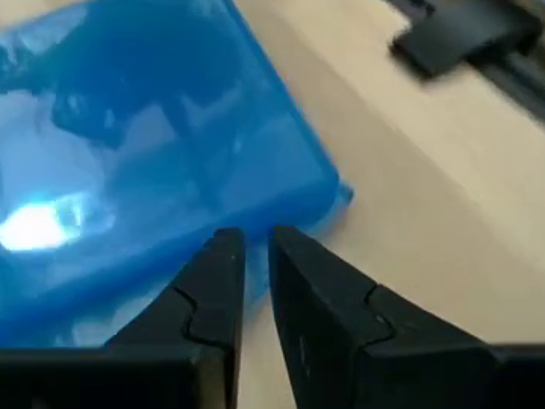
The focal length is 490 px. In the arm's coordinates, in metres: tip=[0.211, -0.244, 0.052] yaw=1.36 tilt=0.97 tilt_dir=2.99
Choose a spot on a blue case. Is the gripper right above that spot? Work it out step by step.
Blue case: at (99, 134)
Where the gripper would land: (255, 321)
Gap right in the picture ≈ -0.054 m
Gap up in the picture ≈ 0.064 m
Picture right, in the arm's axes = (cos(yaw), sin(yaw)) = (cos(1.36), sin(1.36)) = (0.209, 0.978)
Picture up, in the arm's axes = (-sin(yaw), cos(yaw)) = (-0.978, 0.209)
Move = gap right × picture right + gap up × picture up = -0.054 × (0.209, 0.978) + 0.064 × (-0.978, 0.209) = (-0.074, -0.039) m
Target = tip + move = (0.211, -0.244) + (-0.074, -0.039) = (0.137, -0.283) m
Distance to move = √((-0.074)² + (-0.039)²) = 0.084 m
Lined up (within 0.02 m)? 0.084 ≥ 0.02, so no
